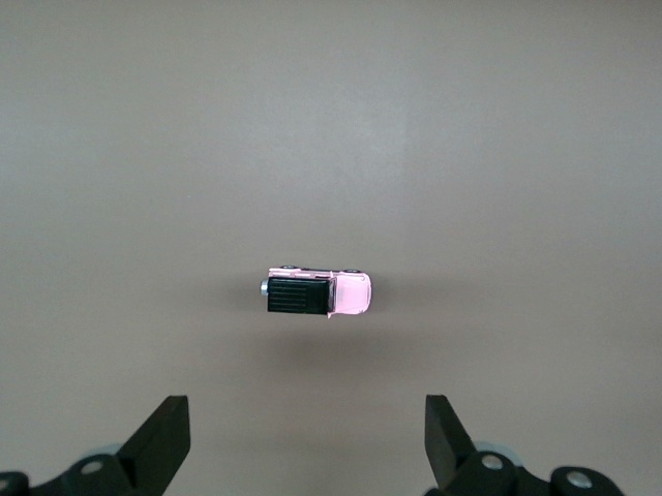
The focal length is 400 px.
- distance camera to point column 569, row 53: 47 centimetres
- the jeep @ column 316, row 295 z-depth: 47 centimetres
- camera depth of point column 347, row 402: 53 centimetres
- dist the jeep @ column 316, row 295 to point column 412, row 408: 21 centimetres
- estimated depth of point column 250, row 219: 50 centimetres
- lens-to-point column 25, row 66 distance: 48 centimetres
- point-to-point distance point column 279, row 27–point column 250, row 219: 23 centimetres
